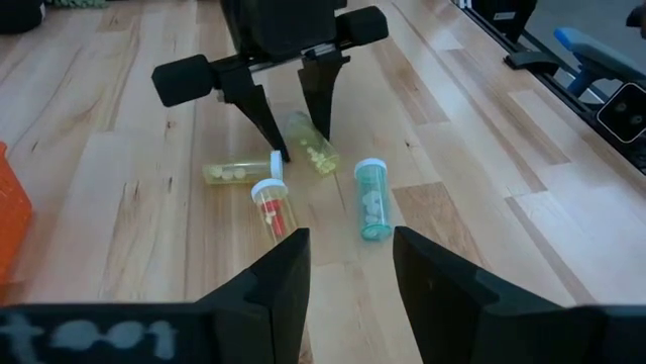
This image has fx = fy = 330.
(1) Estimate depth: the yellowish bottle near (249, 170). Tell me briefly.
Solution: Roughly 10.7 inches.
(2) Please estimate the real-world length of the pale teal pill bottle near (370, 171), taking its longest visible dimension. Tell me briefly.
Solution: It's 2.5 inches long.
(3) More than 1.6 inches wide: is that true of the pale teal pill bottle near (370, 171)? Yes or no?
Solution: no
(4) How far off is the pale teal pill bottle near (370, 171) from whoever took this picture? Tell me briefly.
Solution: It's roughly 10.2 inches from the lens.
